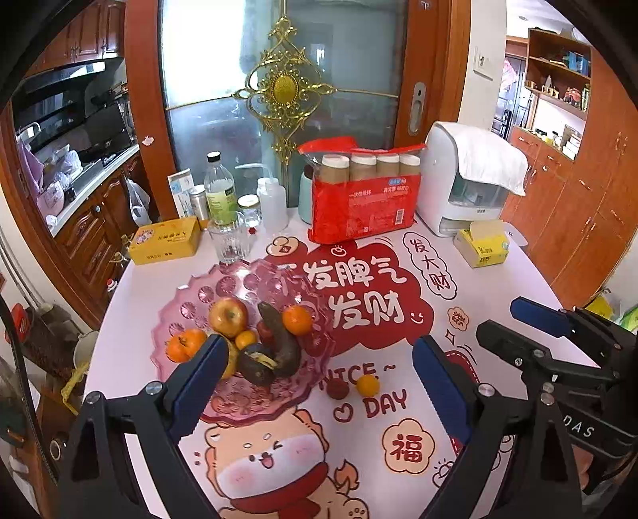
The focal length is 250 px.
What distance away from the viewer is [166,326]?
1.073 ft

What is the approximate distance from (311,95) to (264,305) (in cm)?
49.0

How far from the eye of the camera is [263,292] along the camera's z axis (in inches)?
16.41

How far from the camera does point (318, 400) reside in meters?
0.320

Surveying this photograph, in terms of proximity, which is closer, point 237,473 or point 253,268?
point 237,473

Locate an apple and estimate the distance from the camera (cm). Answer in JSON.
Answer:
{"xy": [228, 317], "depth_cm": 35.0}

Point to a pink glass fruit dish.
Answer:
[239,280]

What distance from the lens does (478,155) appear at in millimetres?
416

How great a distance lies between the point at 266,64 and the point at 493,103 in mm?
672

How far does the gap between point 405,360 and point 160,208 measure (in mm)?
710

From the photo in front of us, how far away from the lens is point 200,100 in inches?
17.37

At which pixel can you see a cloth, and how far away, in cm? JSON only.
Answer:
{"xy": [490, 156], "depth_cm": 42.2}

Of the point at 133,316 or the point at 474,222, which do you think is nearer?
the point at 133,316

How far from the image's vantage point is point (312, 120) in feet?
1.736

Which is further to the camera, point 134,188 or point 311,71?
point 134,188

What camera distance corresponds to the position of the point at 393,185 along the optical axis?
0.504 m

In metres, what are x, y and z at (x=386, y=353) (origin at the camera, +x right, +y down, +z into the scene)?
(0.113, 0.135, 0.375)

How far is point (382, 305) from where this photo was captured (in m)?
0.445

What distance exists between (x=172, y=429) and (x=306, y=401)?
0.978 feet

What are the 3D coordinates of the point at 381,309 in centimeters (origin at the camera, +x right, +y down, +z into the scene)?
(11.7, 7.1, 43.7)

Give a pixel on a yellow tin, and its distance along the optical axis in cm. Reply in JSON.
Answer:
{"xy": [166, 242], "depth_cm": 48.4}

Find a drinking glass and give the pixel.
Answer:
[230, 242]

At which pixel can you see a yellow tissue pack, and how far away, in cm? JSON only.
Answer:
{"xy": [483, 248], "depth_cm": 49.8}
